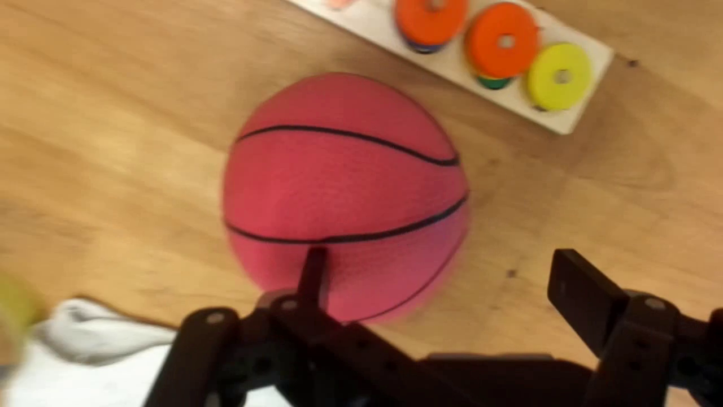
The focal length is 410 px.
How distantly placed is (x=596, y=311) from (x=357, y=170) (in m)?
0.092

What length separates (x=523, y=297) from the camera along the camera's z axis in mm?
306

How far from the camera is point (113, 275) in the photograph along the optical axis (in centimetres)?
28.2

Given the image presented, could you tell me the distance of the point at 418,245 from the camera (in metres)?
0.165

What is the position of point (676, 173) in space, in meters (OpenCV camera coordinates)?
(0.213, -0.022, 0.282)

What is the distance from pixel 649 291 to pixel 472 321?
0.134 metres

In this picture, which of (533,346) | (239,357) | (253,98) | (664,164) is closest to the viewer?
(239,357)

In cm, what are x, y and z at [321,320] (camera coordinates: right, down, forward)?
(-1.1, 3.0, 10.8)

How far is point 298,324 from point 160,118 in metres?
0.197

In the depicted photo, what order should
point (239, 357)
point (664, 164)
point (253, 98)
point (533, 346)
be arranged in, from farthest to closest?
point (533, 346), point (664, 164), point (253, 98), point (239, 357)

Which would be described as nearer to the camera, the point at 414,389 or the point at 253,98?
the point at 414,389

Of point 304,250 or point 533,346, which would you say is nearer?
point 304,250

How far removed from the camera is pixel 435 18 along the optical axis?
21.1 centimetres

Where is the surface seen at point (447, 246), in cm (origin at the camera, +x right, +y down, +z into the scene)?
(3.6, 1.7, 17.5)

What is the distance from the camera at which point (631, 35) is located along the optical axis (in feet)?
0.829

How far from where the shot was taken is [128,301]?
0.289 m

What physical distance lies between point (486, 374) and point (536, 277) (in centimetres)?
23.2

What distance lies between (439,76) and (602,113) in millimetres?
110

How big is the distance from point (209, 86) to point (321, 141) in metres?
0.126

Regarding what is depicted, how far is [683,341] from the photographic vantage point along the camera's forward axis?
0.360 ft

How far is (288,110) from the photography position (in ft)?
0.543

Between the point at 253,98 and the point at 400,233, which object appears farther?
the point at 253,98

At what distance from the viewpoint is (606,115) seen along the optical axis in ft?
0.877
